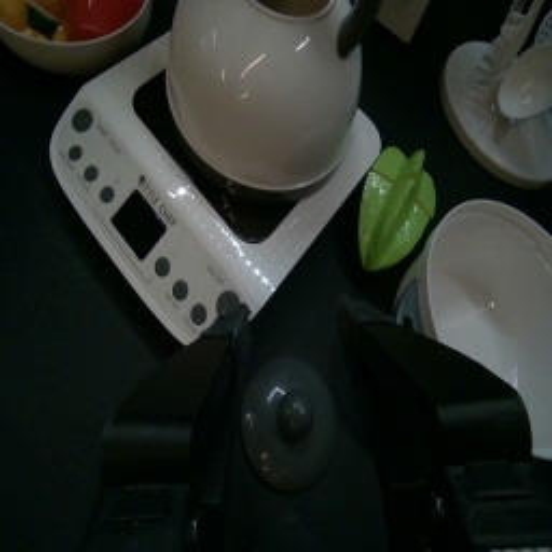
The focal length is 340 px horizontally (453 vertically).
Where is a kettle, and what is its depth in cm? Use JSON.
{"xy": [264, 95], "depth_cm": 17.3}
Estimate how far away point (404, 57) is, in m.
0.329
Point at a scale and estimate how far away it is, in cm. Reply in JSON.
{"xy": [192, 251], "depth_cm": 18.9}
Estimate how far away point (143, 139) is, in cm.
20.2
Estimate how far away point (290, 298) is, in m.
0.220
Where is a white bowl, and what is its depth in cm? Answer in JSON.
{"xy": [87, 57], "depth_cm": 22.3}
